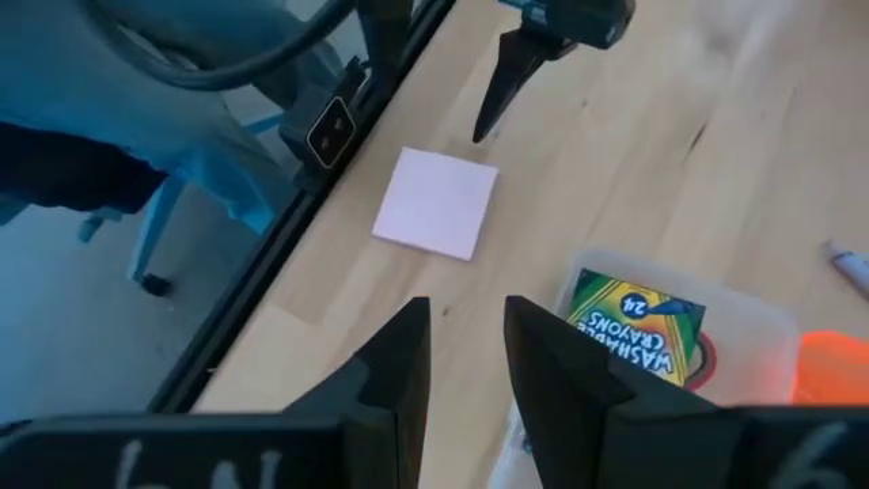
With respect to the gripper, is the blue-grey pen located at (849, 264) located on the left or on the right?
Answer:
right
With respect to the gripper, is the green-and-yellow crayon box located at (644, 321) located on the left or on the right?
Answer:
right
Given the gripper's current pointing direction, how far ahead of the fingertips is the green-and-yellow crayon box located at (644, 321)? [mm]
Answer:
120
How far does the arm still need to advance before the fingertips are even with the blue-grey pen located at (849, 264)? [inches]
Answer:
6.6
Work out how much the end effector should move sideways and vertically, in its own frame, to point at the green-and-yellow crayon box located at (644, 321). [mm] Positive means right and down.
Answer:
[108, 72]
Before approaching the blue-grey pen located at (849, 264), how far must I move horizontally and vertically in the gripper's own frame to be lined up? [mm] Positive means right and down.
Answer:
[263, 58]
